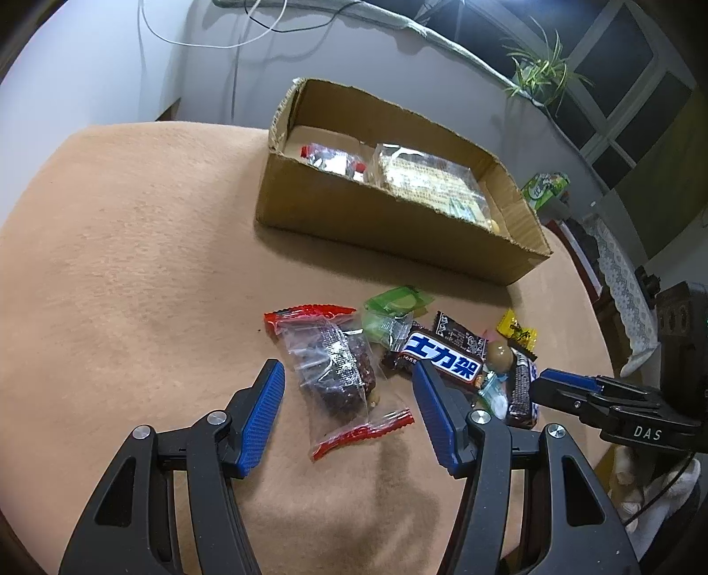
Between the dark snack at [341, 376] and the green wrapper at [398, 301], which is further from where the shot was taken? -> The green wrapper.
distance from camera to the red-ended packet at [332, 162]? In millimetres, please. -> 174 mm.
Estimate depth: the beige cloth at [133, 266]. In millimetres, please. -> 128 mm.
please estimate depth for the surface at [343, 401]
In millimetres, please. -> 120 mm.
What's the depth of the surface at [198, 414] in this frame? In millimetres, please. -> 107 mm.
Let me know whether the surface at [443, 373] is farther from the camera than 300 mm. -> No.
